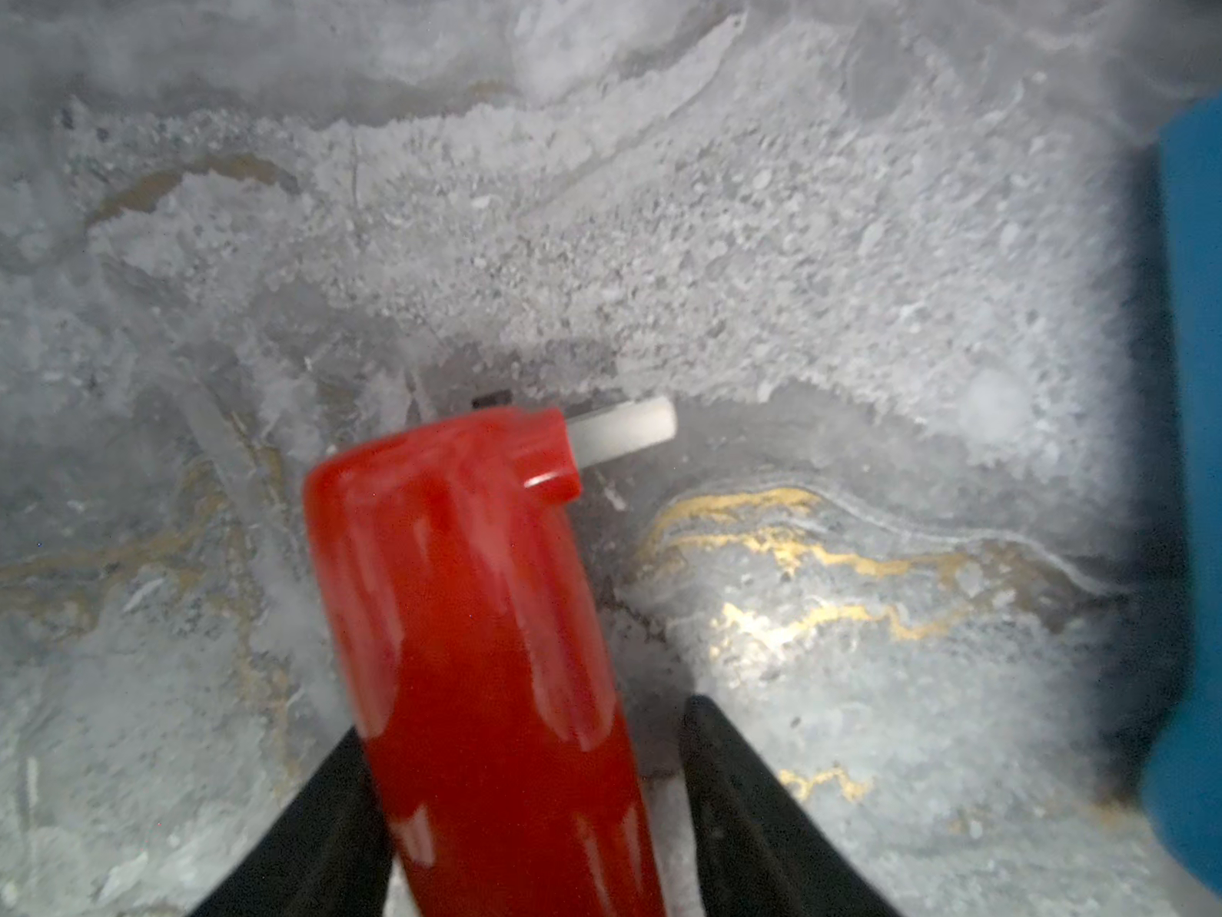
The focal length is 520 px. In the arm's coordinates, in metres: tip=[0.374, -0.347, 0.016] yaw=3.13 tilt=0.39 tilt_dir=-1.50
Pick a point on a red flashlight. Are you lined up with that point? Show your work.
Red flashlight: at (479, 638)
Going straight down, the gripper lands at: (545, 727)
Offset right in the image ≈ -0.007 m
Offset up in the image ≈ 0.031 m
Image right, in the arm's axes = (cos(yaw), sin(yaw)) = (cos(3.13), sin(3.13)) = (-1.000, 0.012)
Image up, in the arm's axes = (-sin(yaw), cos(yaw)) = (-0.012, -1.000)
Move = offset right × image right + offset up × image up = -0.007 × (-1.000, 0.012) + 0.031 × (-0.012, -1.000) = (0.007, -0.031) m
Target = tip + move = (0.374, -0.347) + (0.007, -0.031) = (0.381, -0.378) m
Length of the move = √(0.007² + (-0.031)²) = 0.032 m
Lined up (within 0.02 m)? 0.032 ≥ 0.02, so no
